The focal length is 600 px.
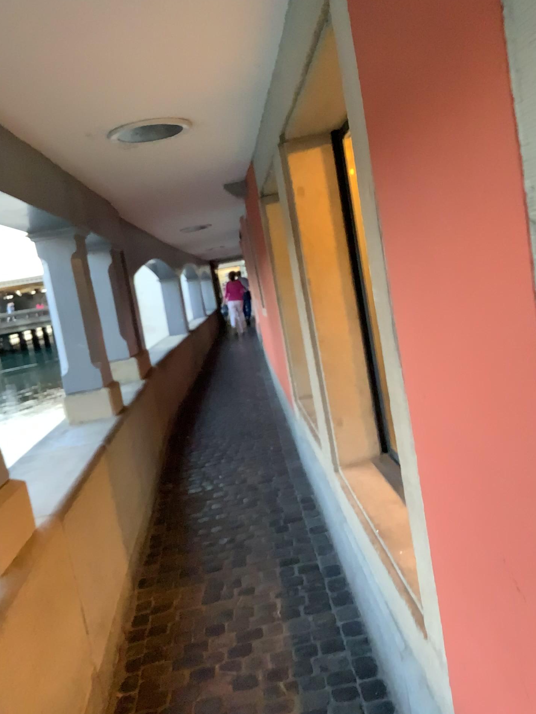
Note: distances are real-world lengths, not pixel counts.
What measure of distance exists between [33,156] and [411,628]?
2265 millimetres

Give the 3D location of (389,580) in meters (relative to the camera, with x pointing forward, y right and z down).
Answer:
(1.76, 0.35, 0.65)

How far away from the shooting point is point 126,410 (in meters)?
3.98

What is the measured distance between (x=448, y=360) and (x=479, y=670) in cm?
52

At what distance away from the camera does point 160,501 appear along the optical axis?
4073 millimetres

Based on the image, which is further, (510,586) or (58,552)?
(58,552)

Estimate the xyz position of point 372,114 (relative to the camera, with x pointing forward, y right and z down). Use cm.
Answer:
(102, 18, -41)

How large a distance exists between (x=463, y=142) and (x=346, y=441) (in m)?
1.95

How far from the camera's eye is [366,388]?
8.37 feet

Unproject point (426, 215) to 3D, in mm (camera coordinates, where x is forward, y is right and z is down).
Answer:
(862, 226, -202)

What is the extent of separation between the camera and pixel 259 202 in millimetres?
4049

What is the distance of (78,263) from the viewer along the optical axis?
11.5ft

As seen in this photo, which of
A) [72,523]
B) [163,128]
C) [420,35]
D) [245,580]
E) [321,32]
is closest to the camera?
[420,35]

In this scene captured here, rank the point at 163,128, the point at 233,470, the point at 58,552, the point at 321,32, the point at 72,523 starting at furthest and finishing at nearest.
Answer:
the point at 233,470 > the point at 163,128 > the point at 72,523 > the point at 58,552 > the point at 321,32

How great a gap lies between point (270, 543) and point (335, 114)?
2.17 meters

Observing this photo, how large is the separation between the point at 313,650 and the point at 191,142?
7.62 feet

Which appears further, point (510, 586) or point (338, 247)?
point (338, 247)

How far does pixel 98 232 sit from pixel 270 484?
203cm

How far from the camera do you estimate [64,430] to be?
131 inches

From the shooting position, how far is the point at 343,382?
2.53 meters

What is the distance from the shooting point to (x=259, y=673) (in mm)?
2167

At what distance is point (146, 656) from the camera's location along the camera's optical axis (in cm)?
239

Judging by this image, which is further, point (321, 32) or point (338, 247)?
point (338, 247)
